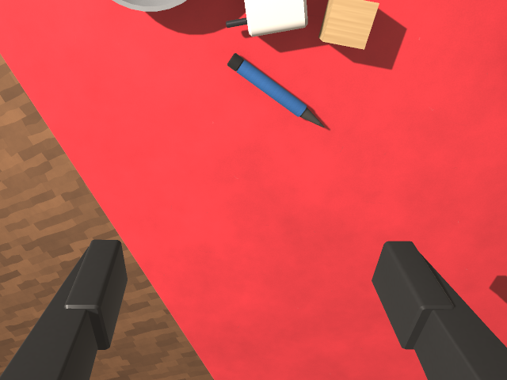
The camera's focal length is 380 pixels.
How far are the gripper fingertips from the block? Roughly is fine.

about 20 centimeters

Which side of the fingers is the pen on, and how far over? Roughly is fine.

3 centimeters right

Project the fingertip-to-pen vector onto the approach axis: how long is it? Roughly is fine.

about 21 centimeters

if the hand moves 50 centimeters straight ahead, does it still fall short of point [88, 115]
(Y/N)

N

